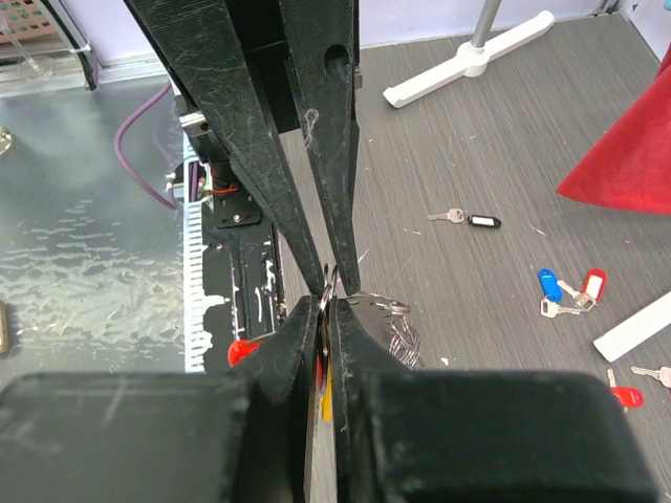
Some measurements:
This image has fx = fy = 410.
Query: Do I correct left or right to get aligned with the red cloth seen at x=623, y=173?
Result: The side of the gripper that the red cloth seen at x=623, y=173 is on is the right.
Query: What forward advance puts the fingertips level with the red cloth seen at x=623, y=173?
Result: Along the tool axis, the red cloth seen at x=623, y=173 sits beyond the tool tip by 24.5 centimeters.
